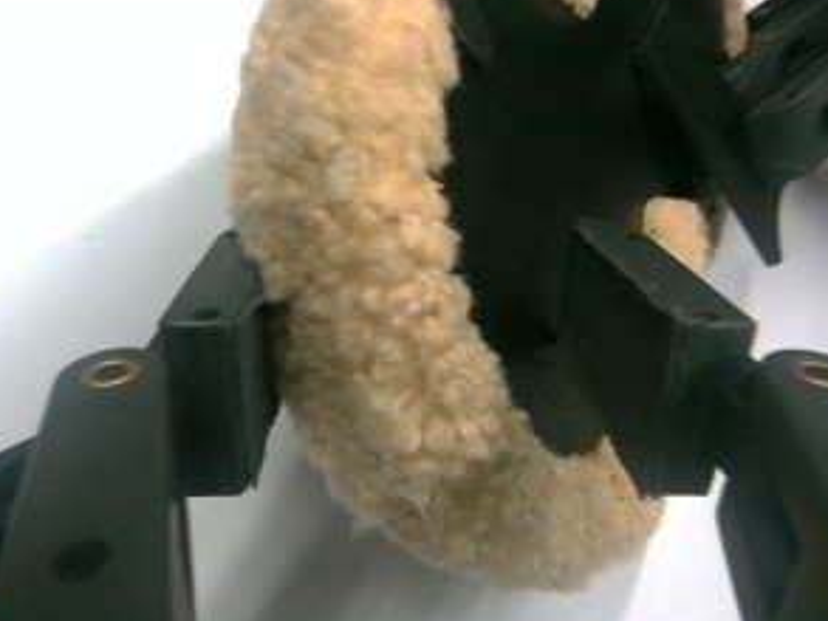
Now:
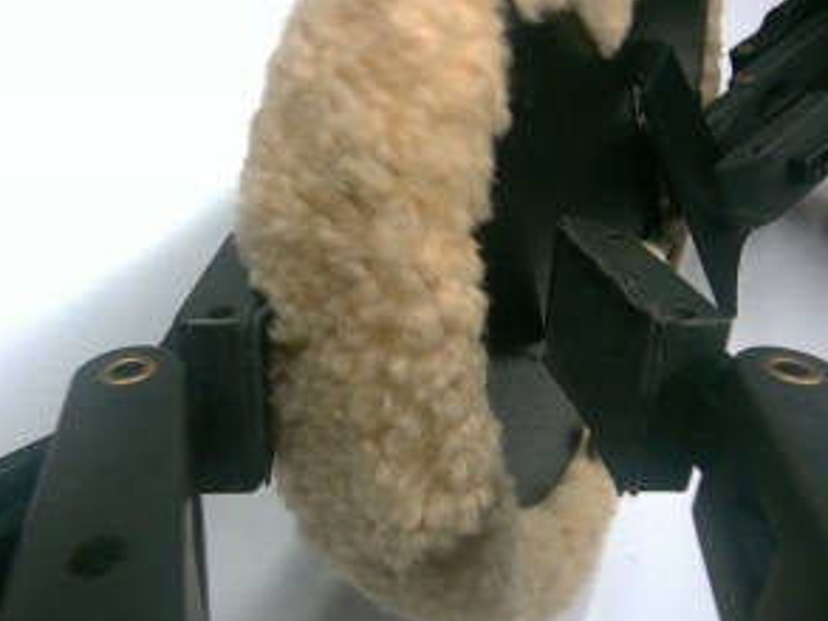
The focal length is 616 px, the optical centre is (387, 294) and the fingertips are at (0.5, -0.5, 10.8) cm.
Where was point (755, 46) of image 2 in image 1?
[772, 8]
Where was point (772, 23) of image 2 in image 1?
out of view
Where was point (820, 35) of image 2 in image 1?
out of view
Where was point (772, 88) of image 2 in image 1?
[793, 46]
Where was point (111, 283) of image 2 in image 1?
[124, 215]
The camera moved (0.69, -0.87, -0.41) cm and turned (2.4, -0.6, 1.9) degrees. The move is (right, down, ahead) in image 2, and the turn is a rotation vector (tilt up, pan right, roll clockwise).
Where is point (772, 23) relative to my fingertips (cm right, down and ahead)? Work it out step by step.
Same point in image 1: out of view, so can't triangulate
Estimated depth ~ 23.1 cm
Right of the camera ~ 14.6 cm
Down from the camera ~ -10.3 cm
Offset = (right, down, depth) - fingertips = (14.6, -10.3, 23.1) - (0.5, -0.5, 10.8) = (14.1, -9.8, 12.3) cm
Would the fingertips close on that exact spot? no
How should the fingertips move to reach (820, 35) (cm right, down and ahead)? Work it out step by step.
Same point in image 1: out of view, so can't triangulate
Estimated depth ~ 21.0 cm
Right of the camera ~ 15.0 cm
Down from the camera ~ -9.0 cm
Offset = (right, down, depth) - fingertips = (15.0, -9.0, 21.0) - (0.5, -0.5, 10.8) = (14.5, -8.5, 10.2) cm
Would the fingertips close on that exact spot? no
